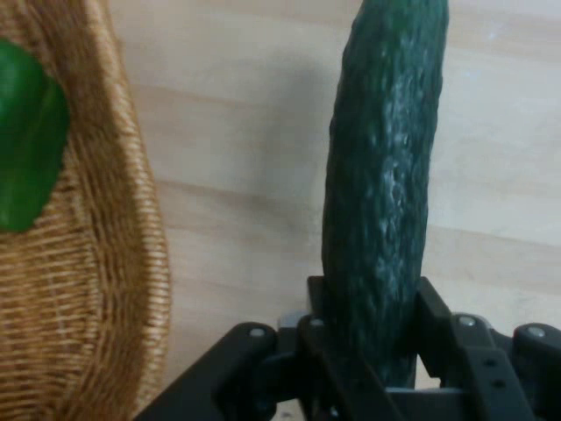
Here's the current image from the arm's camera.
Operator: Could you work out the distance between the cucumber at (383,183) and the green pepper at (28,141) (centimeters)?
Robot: 15.9
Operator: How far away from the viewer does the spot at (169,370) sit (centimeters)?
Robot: 26.5
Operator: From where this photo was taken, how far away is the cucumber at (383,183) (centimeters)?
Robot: 15.3
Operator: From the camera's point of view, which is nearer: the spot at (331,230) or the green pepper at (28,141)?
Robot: spot at (331,230)
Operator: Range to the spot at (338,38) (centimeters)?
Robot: 28.3
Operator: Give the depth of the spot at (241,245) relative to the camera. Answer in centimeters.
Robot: 27.2
